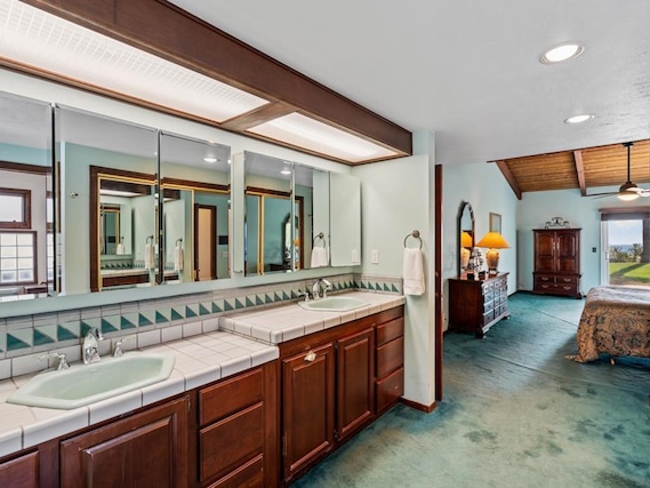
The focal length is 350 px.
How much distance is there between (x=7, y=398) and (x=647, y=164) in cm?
935

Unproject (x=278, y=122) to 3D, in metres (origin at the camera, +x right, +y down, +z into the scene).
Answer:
(-0.31, -0.82, 2.39)

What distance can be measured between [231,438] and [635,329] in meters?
4.31

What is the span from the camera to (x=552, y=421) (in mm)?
2645

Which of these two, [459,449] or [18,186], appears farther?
[459,449]

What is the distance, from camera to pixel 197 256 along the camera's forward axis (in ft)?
6.96

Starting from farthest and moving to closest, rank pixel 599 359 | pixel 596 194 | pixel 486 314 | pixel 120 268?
pixel 596 194 → pixel 486 314 → pixel 599 359 → pixel 120 268

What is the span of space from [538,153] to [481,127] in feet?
3.98

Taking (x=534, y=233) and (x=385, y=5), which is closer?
(x=385, y=5)

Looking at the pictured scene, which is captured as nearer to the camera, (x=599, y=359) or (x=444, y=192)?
(x=599, y=359)

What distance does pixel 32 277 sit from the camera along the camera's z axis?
158 cm

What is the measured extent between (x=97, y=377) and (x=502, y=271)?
7.47m

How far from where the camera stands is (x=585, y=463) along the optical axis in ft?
7.00

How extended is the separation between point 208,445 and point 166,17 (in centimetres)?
171

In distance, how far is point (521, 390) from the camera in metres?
3.19

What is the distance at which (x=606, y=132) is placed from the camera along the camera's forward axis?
8.82 ft

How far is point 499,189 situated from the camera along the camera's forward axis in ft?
24.2

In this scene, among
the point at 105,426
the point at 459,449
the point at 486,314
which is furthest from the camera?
the point at 486,314

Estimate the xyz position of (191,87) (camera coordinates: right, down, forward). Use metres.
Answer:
(-0.67, -0.79, 1.80)

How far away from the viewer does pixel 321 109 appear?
6.46 ft

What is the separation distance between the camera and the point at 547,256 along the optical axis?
8088 millimetres

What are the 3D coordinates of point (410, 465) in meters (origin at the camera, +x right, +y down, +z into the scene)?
(0.54, 1.38, 2.16)

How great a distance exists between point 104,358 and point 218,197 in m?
1.06
